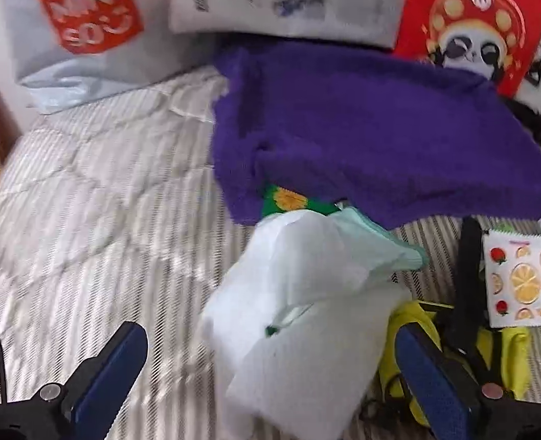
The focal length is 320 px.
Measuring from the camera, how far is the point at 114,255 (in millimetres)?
186

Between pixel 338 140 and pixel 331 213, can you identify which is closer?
pixel 331 213

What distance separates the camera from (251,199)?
205 mm

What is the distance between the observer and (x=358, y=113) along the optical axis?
288 millimetres

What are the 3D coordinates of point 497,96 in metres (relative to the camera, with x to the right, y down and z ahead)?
(0.295, -0.166, 0.308)

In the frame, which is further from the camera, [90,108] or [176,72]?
[176,72]

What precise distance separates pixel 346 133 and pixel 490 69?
0.285 meters

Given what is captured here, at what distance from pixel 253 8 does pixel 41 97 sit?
0.866 feet

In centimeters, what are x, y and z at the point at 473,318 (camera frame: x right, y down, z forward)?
(11.6, 5.5, 14.6)

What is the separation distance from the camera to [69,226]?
198 millimetres

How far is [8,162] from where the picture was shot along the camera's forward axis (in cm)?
24.1

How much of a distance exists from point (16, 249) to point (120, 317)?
0.116 meters

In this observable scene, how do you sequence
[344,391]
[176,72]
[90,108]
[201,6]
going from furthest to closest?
[176,72] → [90,108] → [201,6] → [344,391]

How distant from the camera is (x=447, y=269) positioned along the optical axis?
191mm

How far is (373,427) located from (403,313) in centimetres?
6.3

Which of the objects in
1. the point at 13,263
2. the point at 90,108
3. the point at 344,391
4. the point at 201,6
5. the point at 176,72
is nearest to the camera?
the point at 344,391

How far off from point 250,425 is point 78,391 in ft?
0.317

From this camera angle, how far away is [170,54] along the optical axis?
29.7 cm

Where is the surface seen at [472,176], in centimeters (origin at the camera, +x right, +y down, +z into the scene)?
(15.2, -3.5, 20.0)

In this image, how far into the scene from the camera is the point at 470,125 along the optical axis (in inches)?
12.04

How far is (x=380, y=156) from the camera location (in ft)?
0.821

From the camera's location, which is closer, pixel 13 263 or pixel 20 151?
pixel 13 263

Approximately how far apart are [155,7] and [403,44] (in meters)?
0.287
